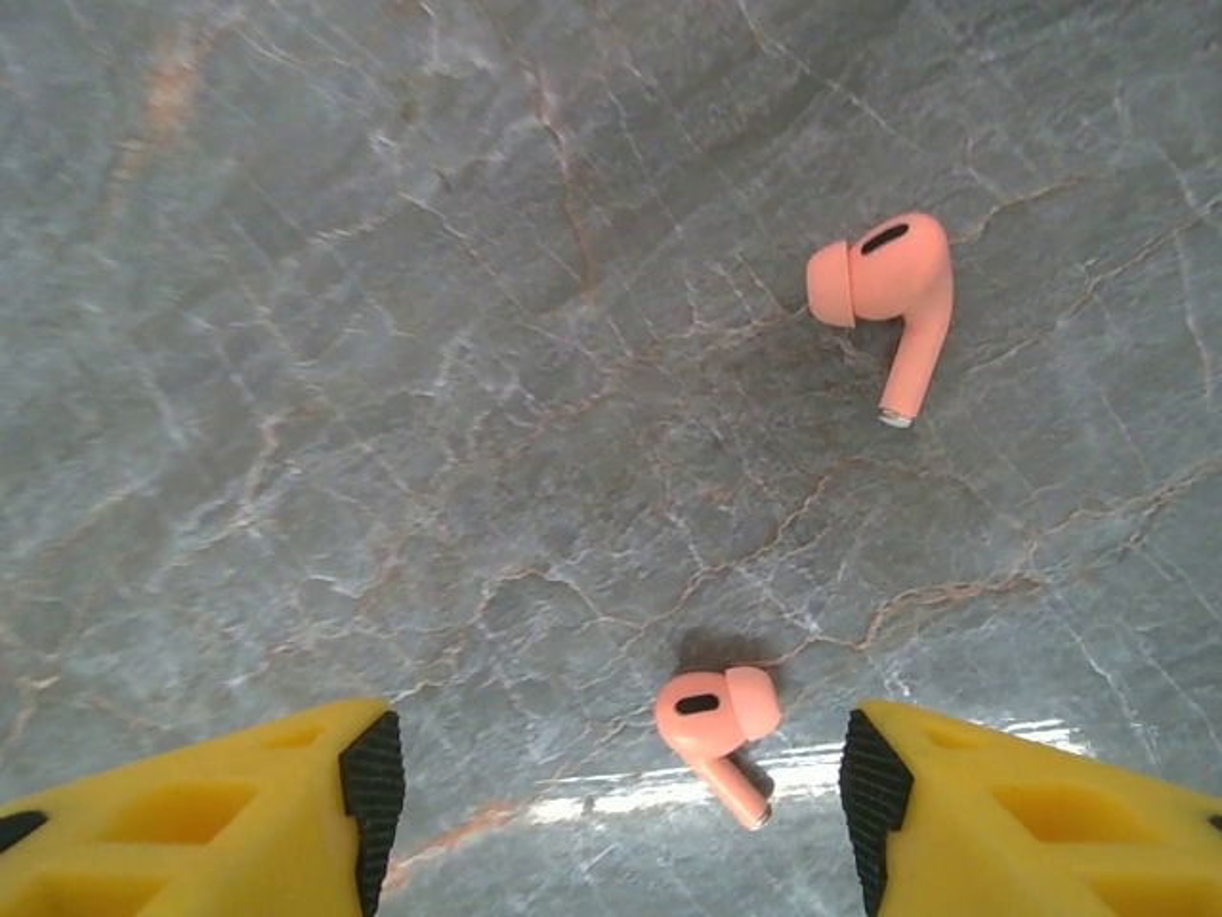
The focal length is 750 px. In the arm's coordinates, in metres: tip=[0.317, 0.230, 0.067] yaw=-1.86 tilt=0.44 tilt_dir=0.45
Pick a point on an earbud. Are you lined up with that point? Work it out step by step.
Earbud: pixel (707, 711)
Spot straight below the gripper: (700, 605)
Error right in the picture ≈ 0.003 m
Error up in the picture ≈ -0.015 m
Picture right, in the arm's axes = (cos(yaw), sin(yaw)) = (cos(-1.86), sin(-1.86)) = (-0.285, -0.958)
Picture up, in the arm's axes = (-sin(yaw), cos(yaw)) = (0.958, -0.285)
Move = error right × picture right + error up × picture up = 0.003 × (-0.285, -0.958) + (-0.015) × (0.958, -0.285) = (-0.015, 0.001) m
Target = tip + move = (0.317, 0.230) + (-0.015, 0.001) = (0.302, 0.231) m
Length of the move = √((-0.015)² + 0.001²) = 0.015 m
Lined up (within 0.02 m)? 0.015 < 0.02, so yes
